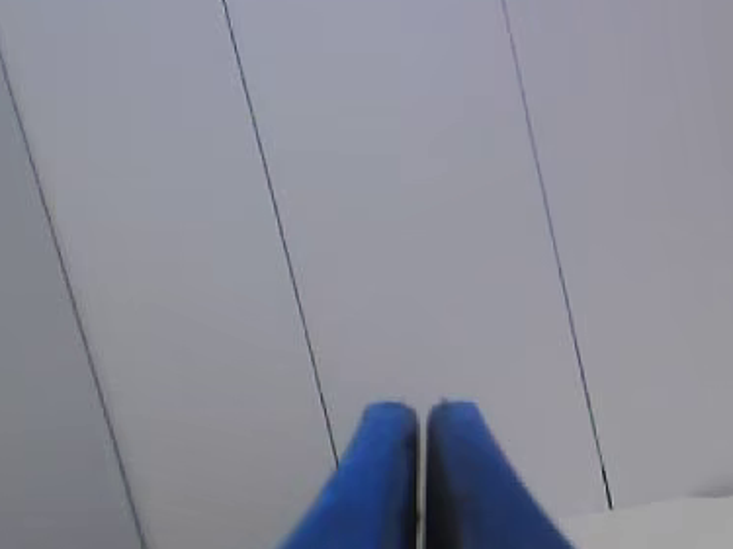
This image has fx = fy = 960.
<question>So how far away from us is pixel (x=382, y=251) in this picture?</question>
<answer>I'd say 145 cm.</answer>
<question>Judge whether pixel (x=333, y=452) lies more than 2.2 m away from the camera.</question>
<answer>no</answer>
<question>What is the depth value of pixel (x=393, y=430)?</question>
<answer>Close to 11 cm.</answer>
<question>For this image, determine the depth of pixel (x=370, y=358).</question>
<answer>About 149 cm from the camera.</answer>
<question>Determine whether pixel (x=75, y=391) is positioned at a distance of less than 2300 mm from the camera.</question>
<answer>yes</answer>
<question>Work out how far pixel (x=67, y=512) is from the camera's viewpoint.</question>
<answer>The camera is 144 cm from pixel (x=67, y=512).</answer>
